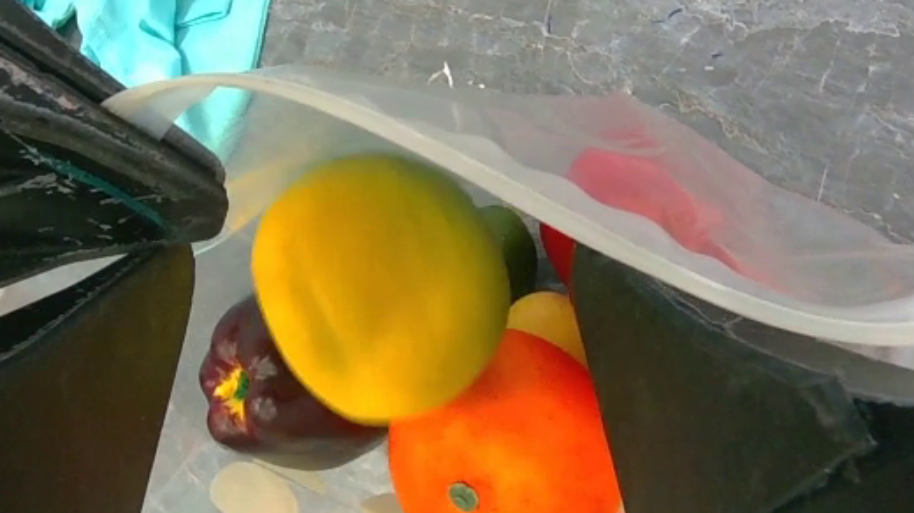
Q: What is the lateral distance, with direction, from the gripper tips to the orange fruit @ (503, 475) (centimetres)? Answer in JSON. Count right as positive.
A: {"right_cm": 3.4}
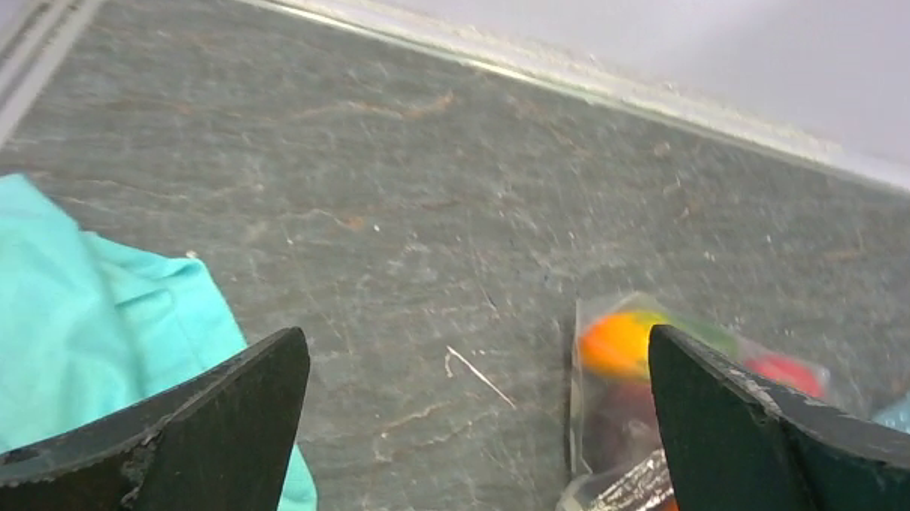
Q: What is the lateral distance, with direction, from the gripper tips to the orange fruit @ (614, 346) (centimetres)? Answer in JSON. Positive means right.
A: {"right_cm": 10.5}
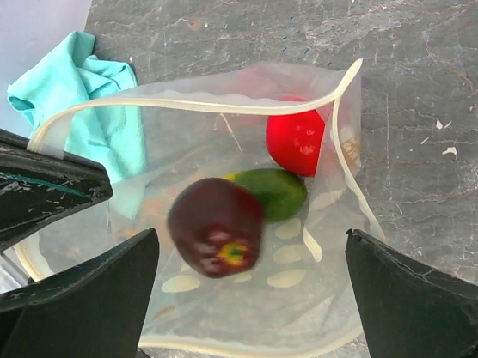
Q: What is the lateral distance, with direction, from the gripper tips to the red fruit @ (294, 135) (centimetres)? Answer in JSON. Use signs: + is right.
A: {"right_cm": 3.3}
